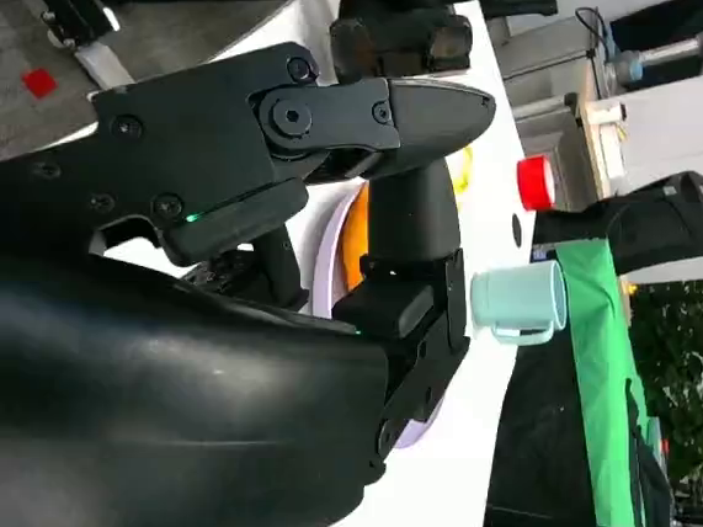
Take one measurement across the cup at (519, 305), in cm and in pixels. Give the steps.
Physical size ≈ 9.1 cm
Edges: (513, 268), (526, 345)
Size in pixels = sqrt((526 - 513)^2 + (345 - 268)^2) = 78 px
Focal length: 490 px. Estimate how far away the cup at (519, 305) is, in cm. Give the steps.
Depth = focal length * physical size / size in pixels = 490 * 9.1 / 78 = 57.2 cm
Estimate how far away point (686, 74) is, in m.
2.008
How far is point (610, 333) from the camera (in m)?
1.028
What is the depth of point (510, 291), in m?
0.547
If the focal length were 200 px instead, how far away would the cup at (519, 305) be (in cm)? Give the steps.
Depth = focal length * physical size / size in pixels = 200 * 9.1 / 78 = 23.3 cm
